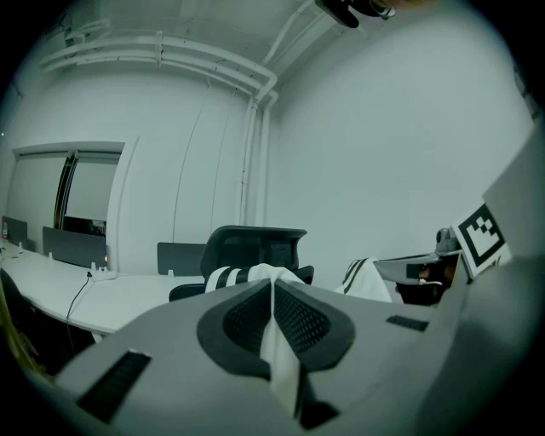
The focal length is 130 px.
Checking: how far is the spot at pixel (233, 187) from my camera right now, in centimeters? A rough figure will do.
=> 118
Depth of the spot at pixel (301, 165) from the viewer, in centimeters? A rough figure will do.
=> 119
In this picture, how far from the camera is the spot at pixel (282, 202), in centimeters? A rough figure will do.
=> 140
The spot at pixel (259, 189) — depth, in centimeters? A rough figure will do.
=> 127
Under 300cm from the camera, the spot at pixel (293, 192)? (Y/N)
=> Y
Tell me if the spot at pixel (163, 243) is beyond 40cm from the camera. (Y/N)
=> Y
